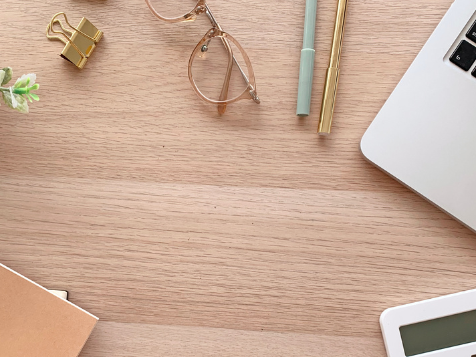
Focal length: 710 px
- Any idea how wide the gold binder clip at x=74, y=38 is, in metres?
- Something like 0.034 metres.
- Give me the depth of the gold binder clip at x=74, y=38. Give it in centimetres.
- Maybe 53.8 centimetres.
